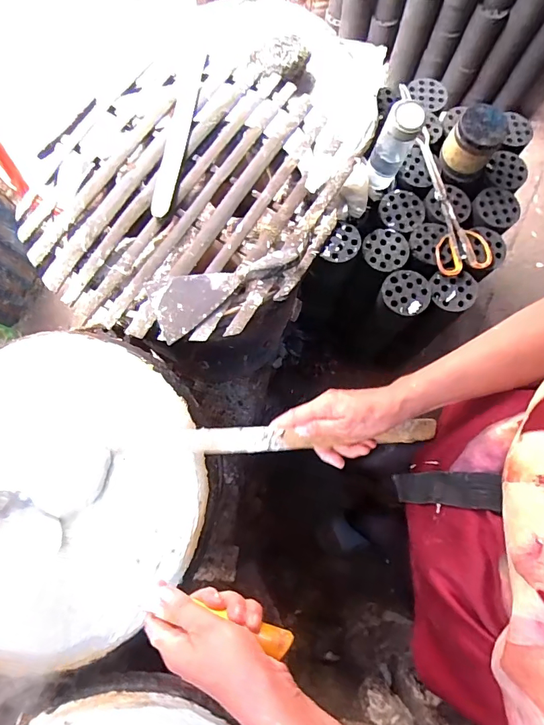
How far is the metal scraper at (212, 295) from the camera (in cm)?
58.4
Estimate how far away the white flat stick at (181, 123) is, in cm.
69.1
